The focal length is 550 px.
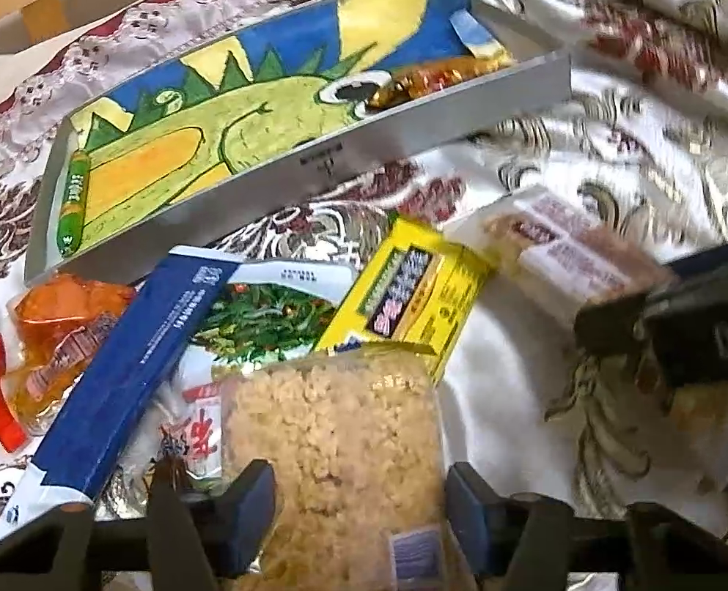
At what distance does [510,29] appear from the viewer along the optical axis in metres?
0.355

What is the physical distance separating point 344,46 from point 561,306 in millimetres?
351

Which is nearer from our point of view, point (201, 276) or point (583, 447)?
point (583, 447)

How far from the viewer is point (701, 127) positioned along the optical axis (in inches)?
12.14

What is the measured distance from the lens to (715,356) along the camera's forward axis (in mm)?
94

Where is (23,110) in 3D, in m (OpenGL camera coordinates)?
(-0.350, 0.200, -0.461)

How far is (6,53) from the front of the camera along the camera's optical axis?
49.1 cm

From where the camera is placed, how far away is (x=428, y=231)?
0.265 meters

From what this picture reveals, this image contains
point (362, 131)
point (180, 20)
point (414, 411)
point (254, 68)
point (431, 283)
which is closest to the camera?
point (414, 411)

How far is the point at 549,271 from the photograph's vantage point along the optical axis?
0.648ft

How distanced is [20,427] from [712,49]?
0.502m

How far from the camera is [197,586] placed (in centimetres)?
6.6

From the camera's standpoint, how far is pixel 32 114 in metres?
0.465

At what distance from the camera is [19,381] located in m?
0.216

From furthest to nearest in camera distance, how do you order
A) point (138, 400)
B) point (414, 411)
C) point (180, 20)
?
point (180, 20) → point (138, 400) → point (414, 411)

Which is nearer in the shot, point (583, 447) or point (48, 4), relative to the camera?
point (583, 447)

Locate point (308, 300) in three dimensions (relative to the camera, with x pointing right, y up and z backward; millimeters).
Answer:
(-25, -2, -246)

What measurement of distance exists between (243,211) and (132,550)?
0.227m

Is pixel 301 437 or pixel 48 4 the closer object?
pixel 301 437

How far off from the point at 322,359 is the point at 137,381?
0.289ft

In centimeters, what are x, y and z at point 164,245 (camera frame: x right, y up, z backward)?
(-10.9, 2.9, -28.3)

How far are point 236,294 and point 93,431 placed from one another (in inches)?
3.60
